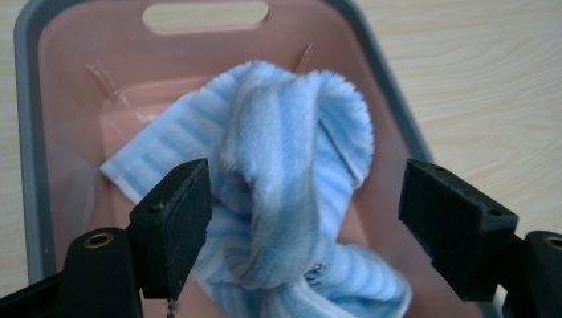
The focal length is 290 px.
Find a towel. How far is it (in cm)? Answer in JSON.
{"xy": [276, 123], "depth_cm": 12.7}
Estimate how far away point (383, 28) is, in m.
0.331
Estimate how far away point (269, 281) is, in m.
0.126
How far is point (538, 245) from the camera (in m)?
0.061
